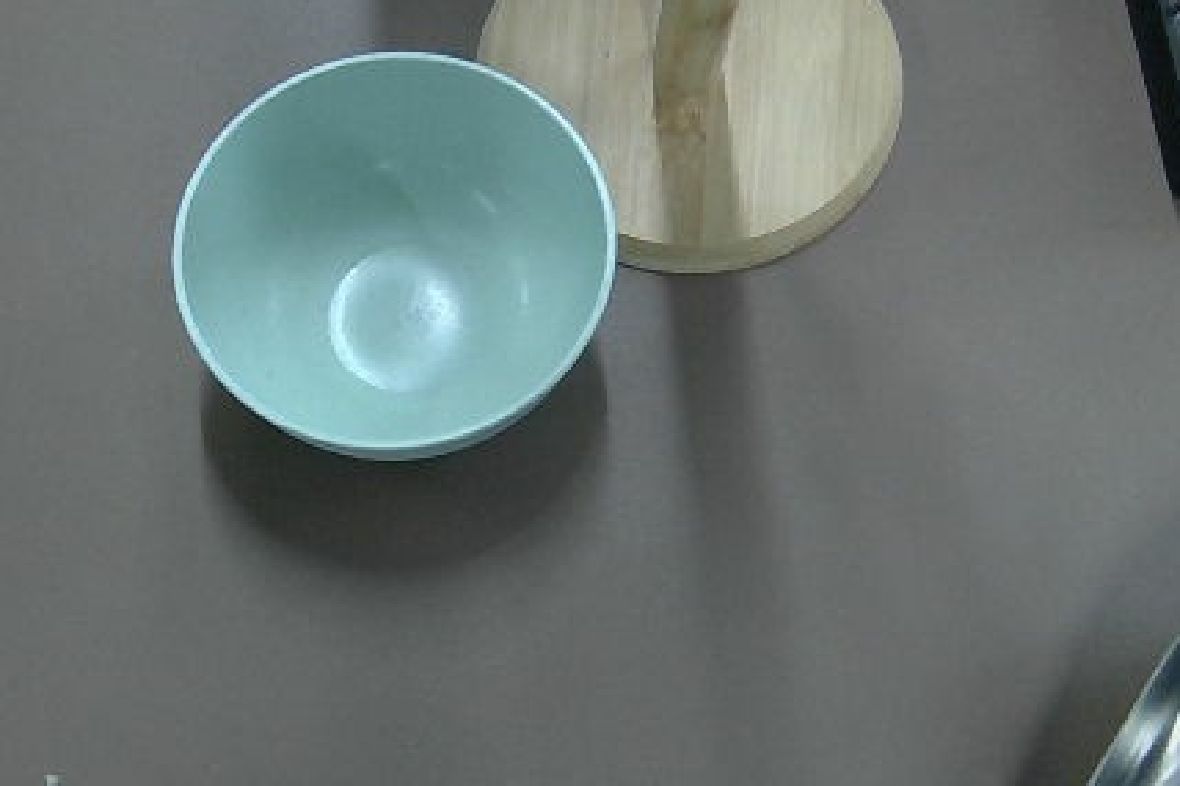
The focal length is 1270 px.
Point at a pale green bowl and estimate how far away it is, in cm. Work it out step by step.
Position in the image: (395, 244)
Edges: (243, 404), (544, 103)
Apparent size = sqrt((544 - 243)^2 + (404 - 103)^2) = 426 px
Actual size: about 13.3 cm
Distance = focal length * actual size / apparent size = 1270 * 13.3 / 426 = 39.7 cm
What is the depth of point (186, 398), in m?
0.43
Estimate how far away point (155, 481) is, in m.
0.43
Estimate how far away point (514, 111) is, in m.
0.40
